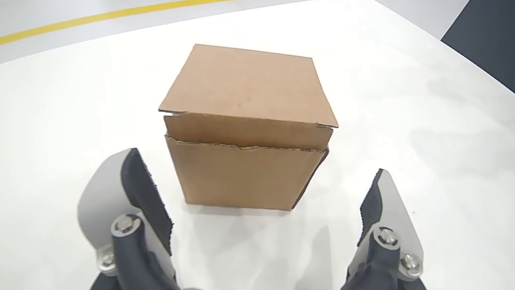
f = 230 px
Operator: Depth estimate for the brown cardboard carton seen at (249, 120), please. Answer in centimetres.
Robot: 10.8
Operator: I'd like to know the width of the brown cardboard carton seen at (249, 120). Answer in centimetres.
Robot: 8.0
